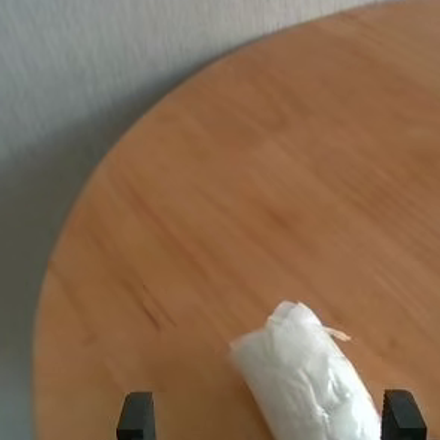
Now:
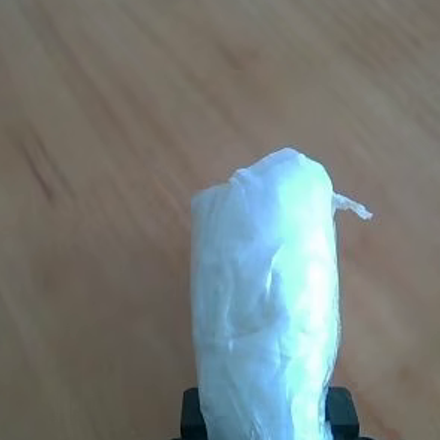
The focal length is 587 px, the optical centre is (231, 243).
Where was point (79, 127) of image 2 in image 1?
[172, 274]
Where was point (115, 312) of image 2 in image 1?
[214, 406]
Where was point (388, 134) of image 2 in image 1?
[399, 268]
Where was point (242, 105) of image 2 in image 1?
[290, 252]
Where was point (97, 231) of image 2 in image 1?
[194, 349]
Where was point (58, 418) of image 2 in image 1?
out of view
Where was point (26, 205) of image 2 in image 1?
[138, 332]
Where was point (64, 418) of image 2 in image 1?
out of view
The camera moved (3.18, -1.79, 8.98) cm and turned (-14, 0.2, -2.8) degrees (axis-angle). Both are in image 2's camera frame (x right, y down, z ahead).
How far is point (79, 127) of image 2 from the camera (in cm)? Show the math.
In image 1: (172, 274)
Lens distortion: small
With the camera's turn undone = (172, 274) rotated by (14, -0.2, 2.8) degrees = (171, 126)
Parallax in x = 171 - 79 = 92 px
Pixels from centre = 171 - 231 = -60 px
Depth = (focal length · move right - pixels from centre · move ahead) / parallax = (587 · 3.18 - (-60) · 8.98) / 92 = (1866.66 - (-538.8)) / 92 = 2405.46 / 92 = 26.1 cm
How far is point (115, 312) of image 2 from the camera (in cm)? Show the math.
In image 1: (214, 406)
Lens distortion: small
With the camera's turn undone = (214, 406) rotated by (14, -0.2, 2.8) degrees = (208, 258)
Parallax in x = 208 - 115 = 93 px
Pixels from centre = 208 - 231 = -23 px
Depth = (focal length · move right - pixels from centre · move ahead) / parallax = (587 · 3.18 - (-23) · 8.98) / 93 = (1866.66 - (-206.54)) / 93 = 2073.2 / 93 = 22.3 cm
